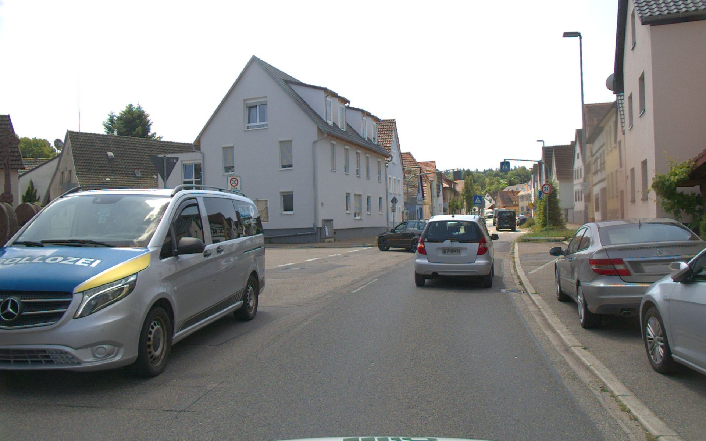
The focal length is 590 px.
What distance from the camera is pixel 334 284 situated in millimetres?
13899

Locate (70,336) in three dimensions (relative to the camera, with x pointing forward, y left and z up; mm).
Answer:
(5653, 2744, -1081)

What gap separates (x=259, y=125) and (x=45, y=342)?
3323 cm

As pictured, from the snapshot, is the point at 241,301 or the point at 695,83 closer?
the point at 241,301

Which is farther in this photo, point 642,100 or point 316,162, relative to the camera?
point 316,162

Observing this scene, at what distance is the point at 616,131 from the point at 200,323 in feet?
105

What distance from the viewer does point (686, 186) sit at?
17.0 m

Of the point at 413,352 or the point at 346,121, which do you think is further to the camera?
the point at 346,121

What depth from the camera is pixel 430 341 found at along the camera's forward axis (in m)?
7.52

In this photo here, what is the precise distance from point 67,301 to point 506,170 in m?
49.7

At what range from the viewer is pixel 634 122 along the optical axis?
2256 cm

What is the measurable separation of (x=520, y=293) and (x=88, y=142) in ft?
170

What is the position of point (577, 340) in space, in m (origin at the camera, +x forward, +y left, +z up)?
(7.42, -2.74, -1.47)

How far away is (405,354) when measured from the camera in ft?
22.4

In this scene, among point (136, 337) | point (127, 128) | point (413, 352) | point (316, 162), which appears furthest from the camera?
point (127, 128)

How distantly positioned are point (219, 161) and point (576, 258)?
32.6 metres

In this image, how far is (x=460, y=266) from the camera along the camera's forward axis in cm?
1294

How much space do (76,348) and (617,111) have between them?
3304cm

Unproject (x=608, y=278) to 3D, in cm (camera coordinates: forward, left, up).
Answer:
(753, -317, -74)

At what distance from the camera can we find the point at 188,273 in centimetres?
653

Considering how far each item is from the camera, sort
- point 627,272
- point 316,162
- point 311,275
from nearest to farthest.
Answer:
point 627,272 < point 311,275 < point 316,162

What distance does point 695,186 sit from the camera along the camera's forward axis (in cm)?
1747

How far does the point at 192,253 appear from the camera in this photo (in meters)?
6.74
